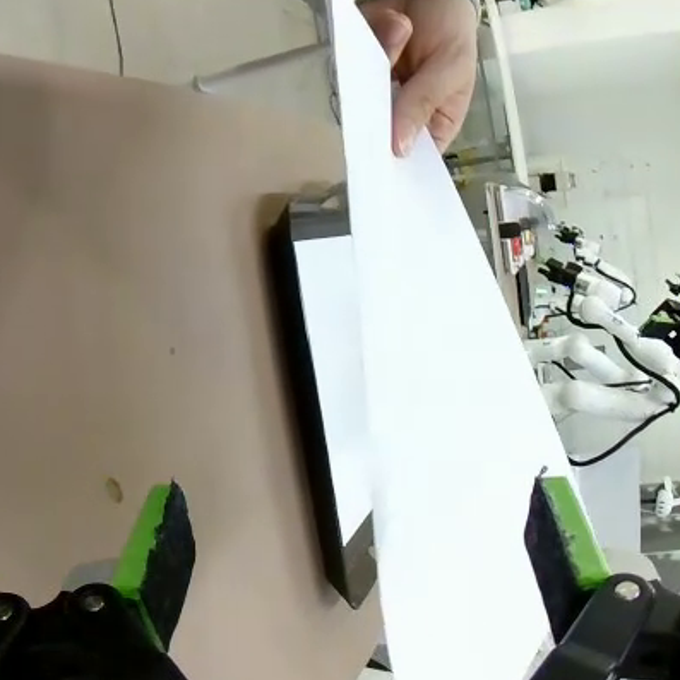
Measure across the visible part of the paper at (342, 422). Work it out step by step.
Actual size: about 29.8 cm
Endpoints: (322, 238), (355, 530)
Size in the image = sqrt((355 - 322)^2 + (530 - 238)^2) = 294 px
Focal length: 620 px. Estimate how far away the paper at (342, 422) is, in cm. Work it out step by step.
Distance = focal length * actual size / size in the image = 620 * 29.8 / 294 = 62.8 cm
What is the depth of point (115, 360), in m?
0.336
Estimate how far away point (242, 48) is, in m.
2.267
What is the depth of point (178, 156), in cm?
41.0
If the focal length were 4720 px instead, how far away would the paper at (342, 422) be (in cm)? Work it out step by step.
Distance = focal length * actual size / size in the image = 4720 * 29.8 / 294 = 478.4 cm
